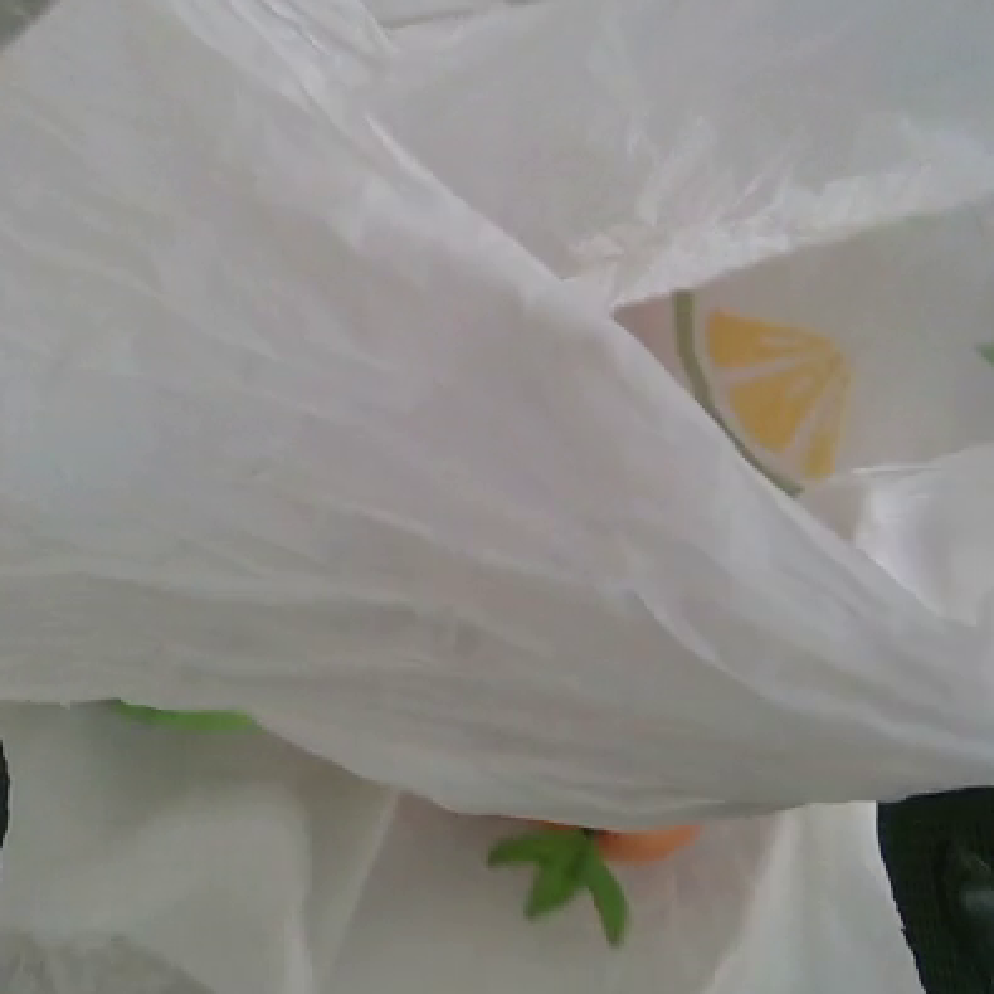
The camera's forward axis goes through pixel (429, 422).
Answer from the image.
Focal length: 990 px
Input: I'm trying to figure out where the green leaf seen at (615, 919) is compared to the tips of the gripper fingers. Can you give me x, y, z in inches? The axes follow the camera: x right, y down, z forward.
Output: 2.0, 4.3, 7.2
